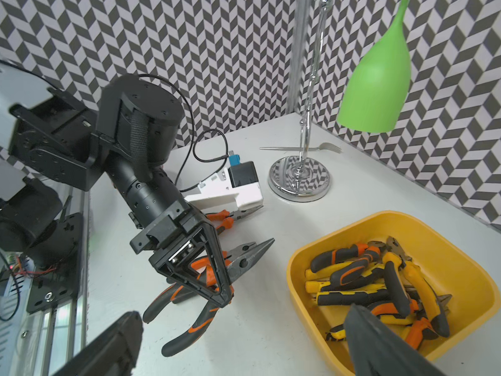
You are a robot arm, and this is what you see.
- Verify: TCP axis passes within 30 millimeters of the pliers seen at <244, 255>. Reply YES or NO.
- NO
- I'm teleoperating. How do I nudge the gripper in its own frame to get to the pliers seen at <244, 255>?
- right 17 millimeters, down 69 millimeters, forward 115 millimeters
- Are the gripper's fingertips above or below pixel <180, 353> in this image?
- above
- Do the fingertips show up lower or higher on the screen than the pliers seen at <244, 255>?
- lower
